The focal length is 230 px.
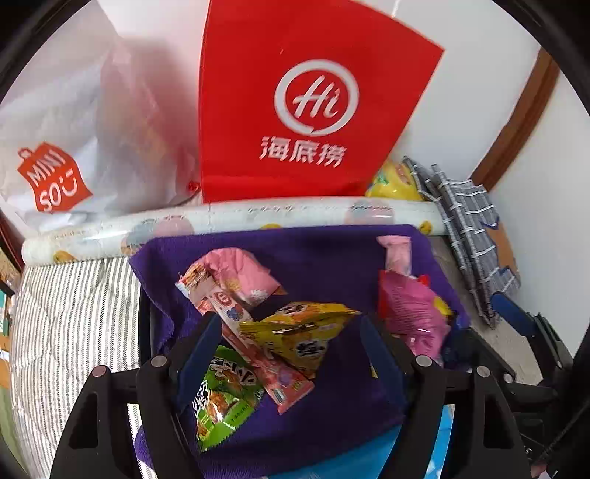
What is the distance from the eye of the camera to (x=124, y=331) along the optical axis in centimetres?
16.2

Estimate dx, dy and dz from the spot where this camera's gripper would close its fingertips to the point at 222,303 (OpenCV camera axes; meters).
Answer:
(-0.045, -0.004, 0.013)

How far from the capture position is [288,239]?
0.762 ft

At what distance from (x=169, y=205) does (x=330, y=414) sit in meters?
0.28

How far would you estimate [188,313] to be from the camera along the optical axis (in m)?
0.18

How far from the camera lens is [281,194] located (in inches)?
10.64

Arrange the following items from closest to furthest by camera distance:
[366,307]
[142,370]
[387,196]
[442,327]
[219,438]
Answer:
1. [142,370]
2. [219,438]
3. [442,327]
4. [366,307]
5. [387,196]

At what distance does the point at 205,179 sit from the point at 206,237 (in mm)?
79

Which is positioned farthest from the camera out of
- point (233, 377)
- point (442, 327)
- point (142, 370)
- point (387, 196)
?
point (387, 196)

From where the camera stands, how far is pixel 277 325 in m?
0.13

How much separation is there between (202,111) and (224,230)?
4.69 inches

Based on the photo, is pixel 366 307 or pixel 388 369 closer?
pixel 388 369

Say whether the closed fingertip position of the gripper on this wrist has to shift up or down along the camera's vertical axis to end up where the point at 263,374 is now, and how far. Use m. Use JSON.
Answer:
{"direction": "down", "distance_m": 0.050}

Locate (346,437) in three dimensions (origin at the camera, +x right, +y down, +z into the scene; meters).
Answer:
(0.047, 0.152, 0.142)

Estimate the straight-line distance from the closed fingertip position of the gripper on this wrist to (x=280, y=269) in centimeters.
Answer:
10.3

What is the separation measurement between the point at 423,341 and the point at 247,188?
0.24m

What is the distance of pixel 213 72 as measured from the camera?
0.448 ft

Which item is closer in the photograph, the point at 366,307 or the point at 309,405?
the point at 309,405

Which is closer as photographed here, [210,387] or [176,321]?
[210,387]

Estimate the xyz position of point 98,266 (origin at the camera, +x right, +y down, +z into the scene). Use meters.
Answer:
(-0.218, 0.012, 0.188)

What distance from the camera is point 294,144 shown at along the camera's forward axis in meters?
0.22

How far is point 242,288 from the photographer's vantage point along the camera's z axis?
0.515 ft

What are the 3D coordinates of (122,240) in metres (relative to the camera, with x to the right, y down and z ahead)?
(-0.165, -0.016, 0.178)

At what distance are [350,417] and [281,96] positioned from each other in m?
0.30

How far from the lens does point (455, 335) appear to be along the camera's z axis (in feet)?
0.56

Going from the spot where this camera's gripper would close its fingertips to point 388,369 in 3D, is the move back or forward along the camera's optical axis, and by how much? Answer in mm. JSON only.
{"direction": "back", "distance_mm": 55}

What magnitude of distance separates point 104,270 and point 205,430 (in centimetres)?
19.7
